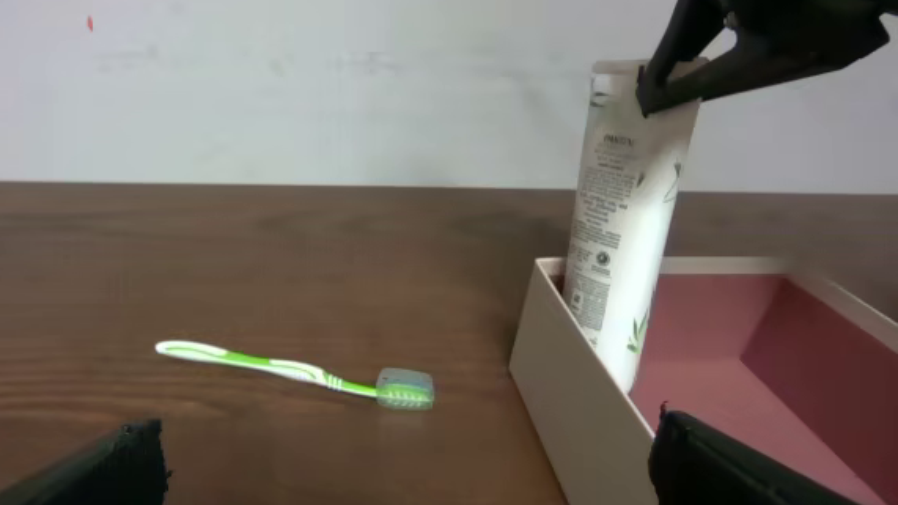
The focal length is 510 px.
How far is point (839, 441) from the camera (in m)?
0.312
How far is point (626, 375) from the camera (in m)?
0.296
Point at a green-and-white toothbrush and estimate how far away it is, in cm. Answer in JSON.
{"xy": [403, 392], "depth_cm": 31.9}
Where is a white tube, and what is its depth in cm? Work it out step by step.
Location: (634, 143)
Endpoints: (572, 218), (667, 231)
Span in pixels = sqrt((667 - 572)^2 + (231 - 218)^2) = 96 px
Actual span ≈ 4.7 cm
Depth = focal length * actual span / span in pixels = 510 * 4.7 / 96 = 25.0 cm
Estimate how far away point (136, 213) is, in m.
0.522
